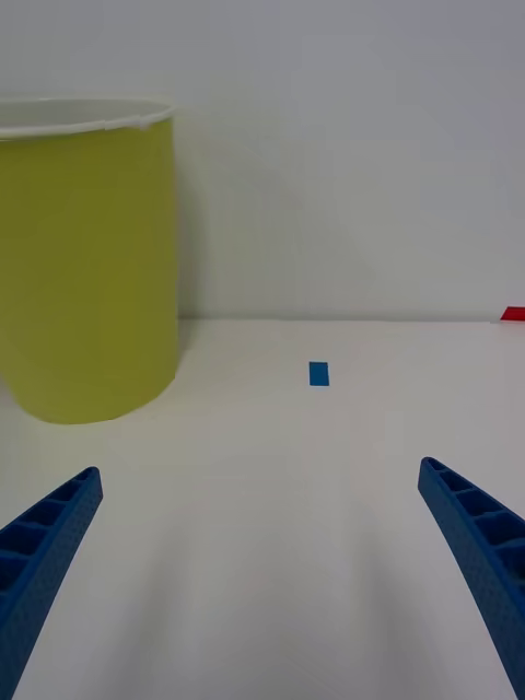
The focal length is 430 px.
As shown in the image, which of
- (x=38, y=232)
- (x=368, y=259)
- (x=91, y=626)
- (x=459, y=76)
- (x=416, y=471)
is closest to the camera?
(x=91, y=626)

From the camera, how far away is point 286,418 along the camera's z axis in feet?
1.227

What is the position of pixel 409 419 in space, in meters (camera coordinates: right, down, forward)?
(0.131, 0.057, 0.371)

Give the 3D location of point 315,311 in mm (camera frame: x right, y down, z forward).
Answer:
(67, -49, 504)

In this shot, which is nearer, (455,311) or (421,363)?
(421,363)

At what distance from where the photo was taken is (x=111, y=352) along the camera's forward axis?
334 mm

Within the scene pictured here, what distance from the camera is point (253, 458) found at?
0.336 meters

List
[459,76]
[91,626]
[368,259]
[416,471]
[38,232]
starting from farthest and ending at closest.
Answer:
[368,259], [459,76], [416,471], [38,232], [91,626]

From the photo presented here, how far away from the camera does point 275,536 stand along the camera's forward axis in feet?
0.921

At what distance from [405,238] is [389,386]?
0.160m

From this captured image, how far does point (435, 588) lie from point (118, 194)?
30.8 centimetres

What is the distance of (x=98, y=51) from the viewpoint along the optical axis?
1.211 ft

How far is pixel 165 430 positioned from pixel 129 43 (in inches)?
13.11

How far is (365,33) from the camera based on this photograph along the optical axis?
35.4 cm

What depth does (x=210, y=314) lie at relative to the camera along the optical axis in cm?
50.9

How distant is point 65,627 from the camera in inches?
9.26

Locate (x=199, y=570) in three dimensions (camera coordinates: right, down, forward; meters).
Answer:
(-0.036, 0.133, 0.262)

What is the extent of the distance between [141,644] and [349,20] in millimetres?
468

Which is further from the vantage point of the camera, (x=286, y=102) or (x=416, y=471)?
(x=286, y=102)

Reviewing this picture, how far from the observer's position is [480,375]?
1.391ft

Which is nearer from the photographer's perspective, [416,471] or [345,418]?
[416,471]

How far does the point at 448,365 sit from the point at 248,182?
10.73 inches

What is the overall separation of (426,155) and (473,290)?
0.538 ft
